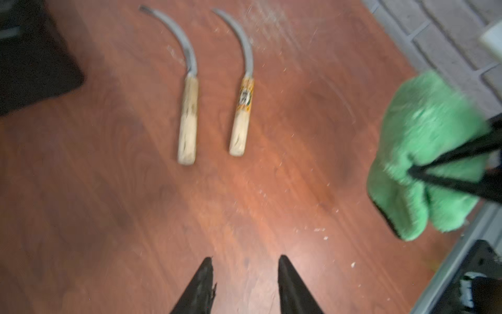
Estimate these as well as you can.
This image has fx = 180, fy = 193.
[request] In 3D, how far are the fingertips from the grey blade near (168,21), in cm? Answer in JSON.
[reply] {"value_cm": 39.1}
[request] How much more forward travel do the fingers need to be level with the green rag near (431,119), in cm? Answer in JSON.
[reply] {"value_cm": 9.2}
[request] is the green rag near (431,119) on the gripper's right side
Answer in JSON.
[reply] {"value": true}
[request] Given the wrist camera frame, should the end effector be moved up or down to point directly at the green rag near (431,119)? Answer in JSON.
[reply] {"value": "up"}
